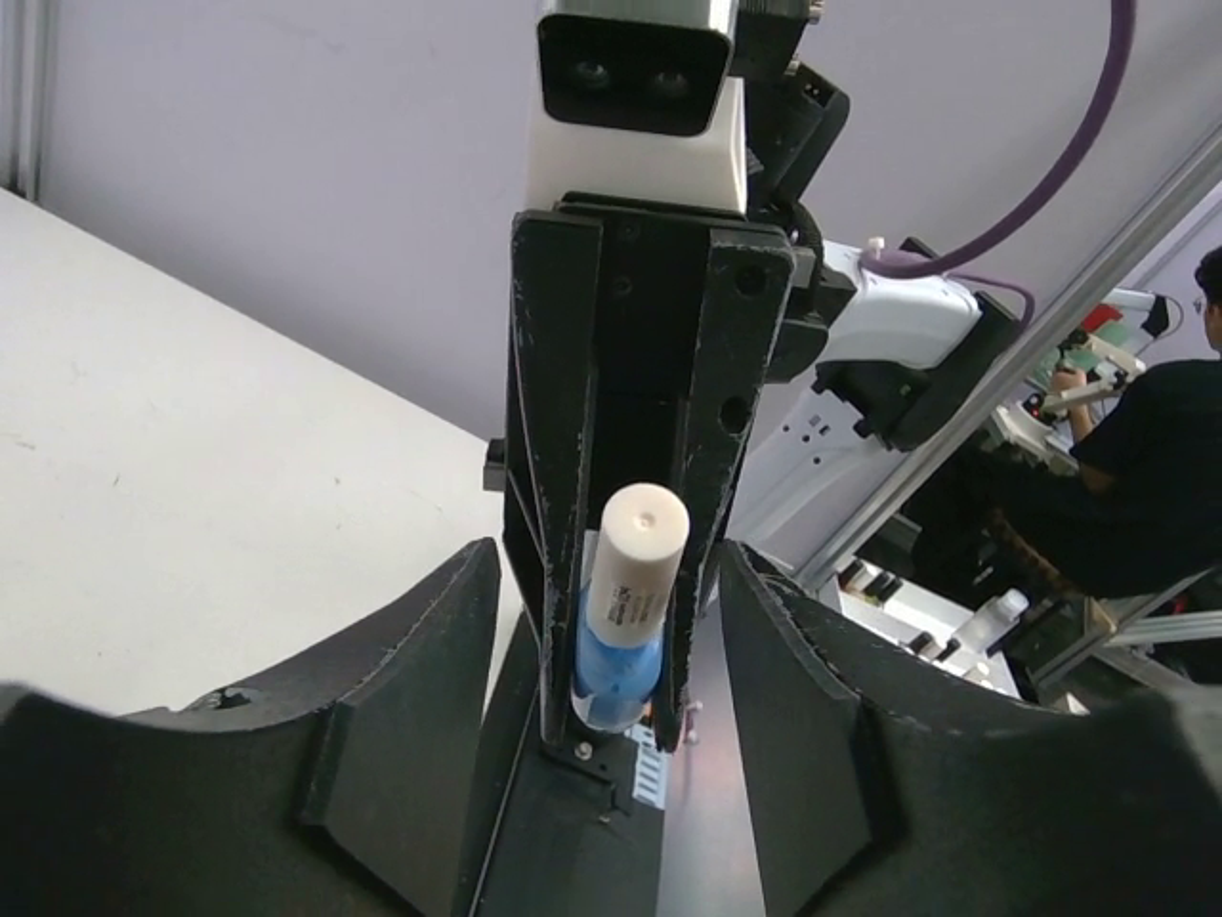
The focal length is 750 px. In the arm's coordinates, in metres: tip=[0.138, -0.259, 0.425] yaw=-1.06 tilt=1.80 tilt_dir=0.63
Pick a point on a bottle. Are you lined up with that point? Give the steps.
Bottle: at (642, 539)
Going straight down, the gripper lands at: (592, 576)
Offset right in the picture ≈ -0.001 m
Offset up in the picture ≈ -0.011 m (measured in the arm's xy plane; from this camera angle, the point appears above the landing spot)
Picture right, in the arm's axes = (cos(yaw), sin(yaw)) = (cos(-1.06), sin(-1.06)) = (0.489, -0.872)
Picture up, in the arm's axes = (-sin(yaw), cos(yaw)) = (0.872, 0.489)
Move = offset right * picture right + offset up * picture up = -0.001 * (0.489, -0.872) + (-0.011) * (0.872, 0.489) = (-0.010, -0.005) m
New position = tip + move = (0.138, -0.259) + (-0.010, -0.005) = (0.128, -0.264) m
Distance to move = sqrt((-0.010)^2 + (-0.005)^2) = 0.011 m
Lined up (within 0.02 m)? 0.011 < 0.02, so yes
